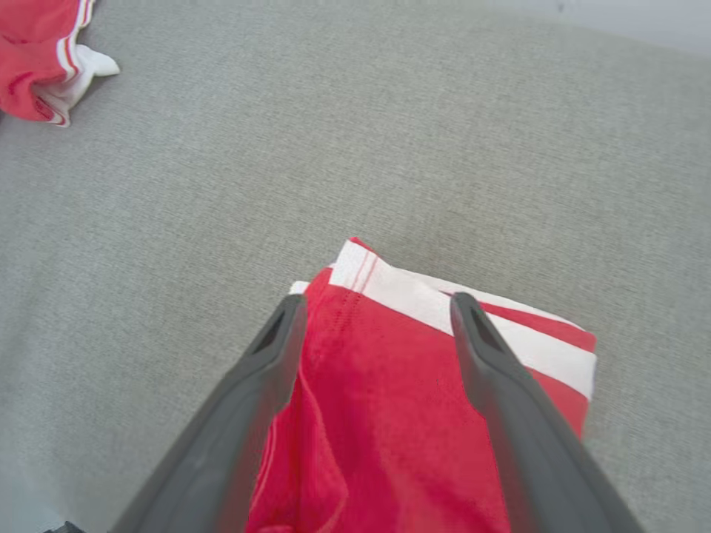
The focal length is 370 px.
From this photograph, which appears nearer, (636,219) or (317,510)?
(317,510)

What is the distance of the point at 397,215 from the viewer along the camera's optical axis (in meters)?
0.221

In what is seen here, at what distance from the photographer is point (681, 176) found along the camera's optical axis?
20.2cm

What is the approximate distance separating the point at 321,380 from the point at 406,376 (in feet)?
0.125

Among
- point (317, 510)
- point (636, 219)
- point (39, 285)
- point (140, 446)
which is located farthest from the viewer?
point (39, 285)

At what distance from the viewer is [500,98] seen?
0.238 meters

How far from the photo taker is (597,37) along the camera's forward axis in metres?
0.250

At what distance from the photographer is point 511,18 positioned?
0.870 feet

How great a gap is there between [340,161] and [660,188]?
201mm

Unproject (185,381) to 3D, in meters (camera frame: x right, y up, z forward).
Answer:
(-0.100, -0.068, 0.223)

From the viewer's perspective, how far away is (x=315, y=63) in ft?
0.886

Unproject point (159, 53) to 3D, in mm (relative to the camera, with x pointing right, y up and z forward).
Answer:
(-159, 174, 303)

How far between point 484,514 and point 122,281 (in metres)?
0.245

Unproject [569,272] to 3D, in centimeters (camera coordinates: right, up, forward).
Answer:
(12.2, -0.3, 19.5)

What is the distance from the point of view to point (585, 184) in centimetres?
20.9

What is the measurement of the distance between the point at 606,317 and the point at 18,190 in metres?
0.416

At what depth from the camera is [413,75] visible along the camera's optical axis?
0.255 meters

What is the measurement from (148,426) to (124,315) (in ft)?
0.228

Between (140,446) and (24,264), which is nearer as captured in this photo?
(140,446)

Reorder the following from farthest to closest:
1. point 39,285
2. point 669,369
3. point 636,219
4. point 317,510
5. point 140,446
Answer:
point 39,285
point 140,446
point 636,219
point 669,369
point 317,510

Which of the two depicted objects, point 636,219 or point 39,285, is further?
point 39,285

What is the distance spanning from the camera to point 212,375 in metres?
0.220

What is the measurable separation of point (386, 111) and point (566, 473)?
238 millimetres
